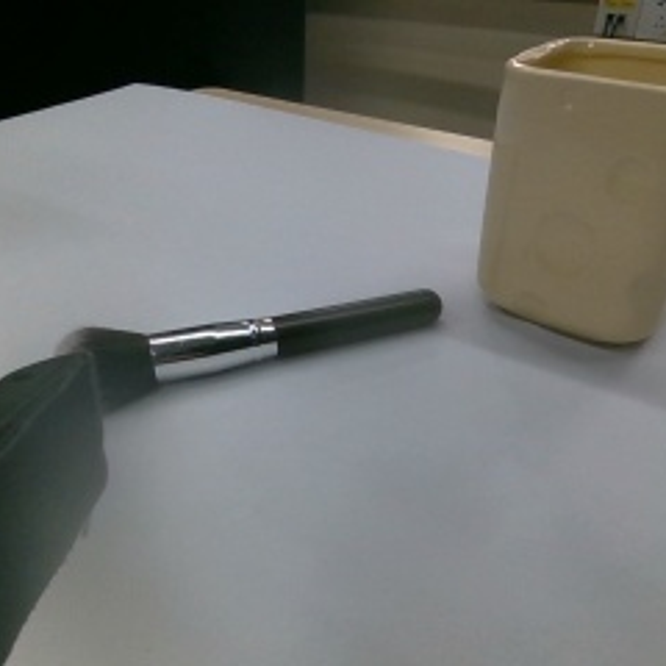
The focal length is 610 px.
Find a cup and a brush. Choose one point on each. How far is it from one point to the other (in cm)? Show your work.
Cup: at (614, 106), depth ≈ 20.7 cm
Brush: at (140, 362), depth ≈ 23.0 cm
Offset across the image ≈ 19.3 cm
Depth offset = 23.0 − 20.7 = 2.3 cm
Total distance = √(offset across the image² + depth offset²) = √(19.3² + 2.3²) = 19.4 cm
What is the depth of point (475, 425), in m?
0.22
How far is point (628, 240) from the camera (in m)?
0.23
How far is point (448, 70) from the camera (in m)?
1.56
